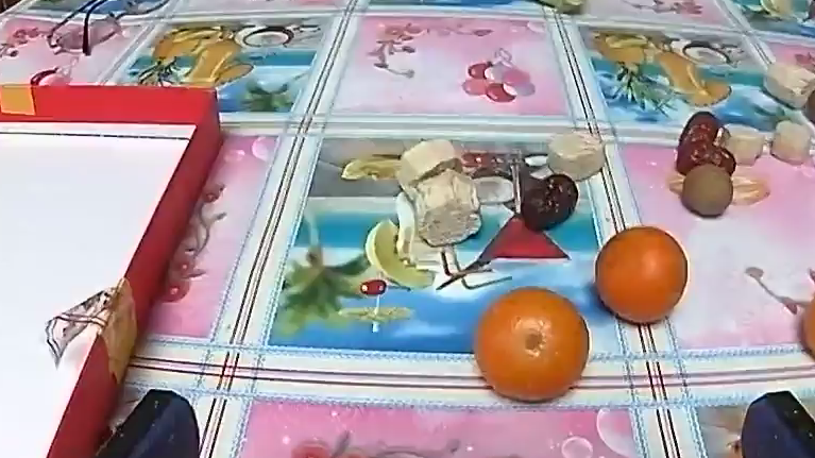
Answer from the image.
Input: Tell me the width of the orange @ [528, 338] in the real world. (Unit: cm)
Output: 3.5 centimeters
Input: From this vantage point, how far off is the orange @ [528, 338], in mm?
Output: 187 millimeters
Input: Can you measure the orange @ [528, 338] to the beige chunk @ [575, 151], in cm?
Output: 11.8 centimeters
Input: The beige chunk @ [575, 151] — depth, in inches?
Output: 11.2 inches
